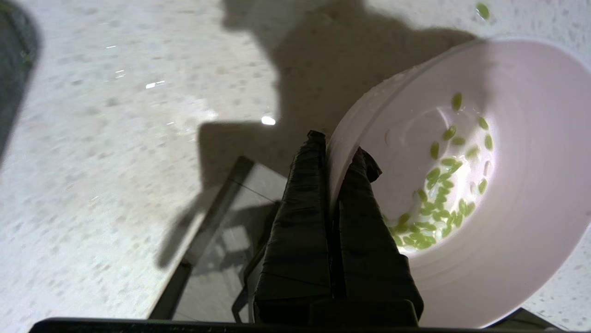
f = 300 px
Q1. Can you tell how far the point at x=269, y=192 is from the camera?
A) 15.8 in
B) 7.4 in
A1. B)

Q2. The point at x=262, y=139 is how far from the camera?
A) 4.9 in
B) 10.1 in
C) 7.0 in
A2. C)

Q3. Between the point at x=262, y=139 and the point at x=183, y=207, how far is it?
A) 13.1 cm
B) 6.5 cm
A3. B)

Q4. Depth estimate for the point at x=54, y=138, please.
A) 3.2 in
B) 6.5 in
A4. B)

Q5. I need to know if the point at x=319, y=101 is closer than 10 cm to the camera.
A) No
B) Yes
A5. A)

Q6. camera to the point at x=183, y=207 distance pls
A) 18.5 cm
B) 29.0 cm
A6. A)

